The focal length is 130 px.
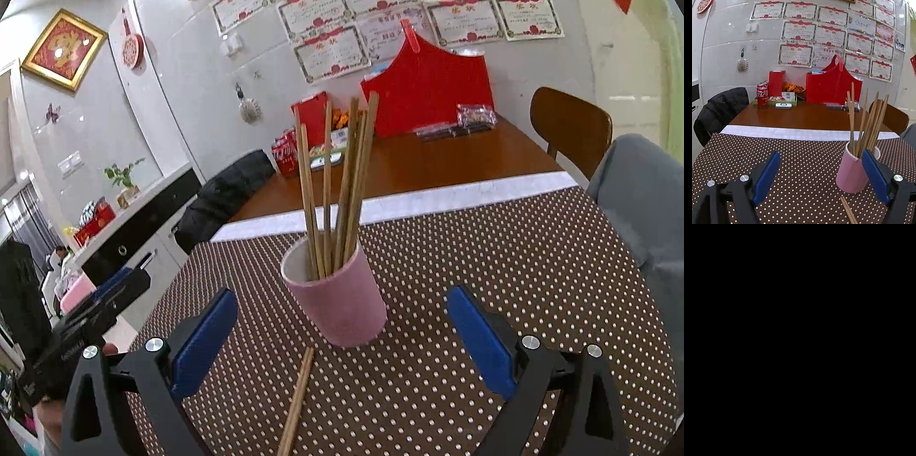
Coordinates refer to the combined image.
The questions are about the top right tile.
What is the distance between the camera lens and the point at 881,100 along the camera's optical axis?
0.280 meters

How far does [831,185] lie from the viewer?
273 millimetres

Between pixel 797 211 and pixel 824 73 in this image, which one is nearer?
pixel 797 211

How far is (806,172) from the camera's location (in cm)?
31.2

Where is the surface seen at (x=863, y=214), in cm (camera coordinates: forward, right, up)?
(18.5, 12.0, -22.0)

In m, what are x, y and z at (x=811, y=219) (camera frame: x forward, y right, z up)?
(0.184, 0.008, -0.210)

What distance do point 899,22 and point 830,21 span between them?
0.816 meters

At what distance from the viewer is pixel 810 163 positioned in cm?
34.7

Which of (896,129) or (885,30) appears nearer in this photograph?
(896,129)

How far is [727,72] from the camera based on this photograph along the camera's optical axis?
38.00 inches

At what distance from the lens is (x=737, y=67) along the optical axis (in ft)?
3.148

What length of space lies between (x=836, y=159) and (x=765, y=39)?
3.328 ft

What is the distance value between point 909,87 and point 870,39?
0.867 meters

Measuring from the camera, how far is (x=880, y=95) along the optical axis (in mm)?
1132

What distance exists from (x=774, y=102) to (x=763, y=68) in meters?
0.389

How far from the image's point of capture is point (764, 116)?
0.624m

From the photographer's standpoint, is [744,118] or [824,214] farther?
[744,118]
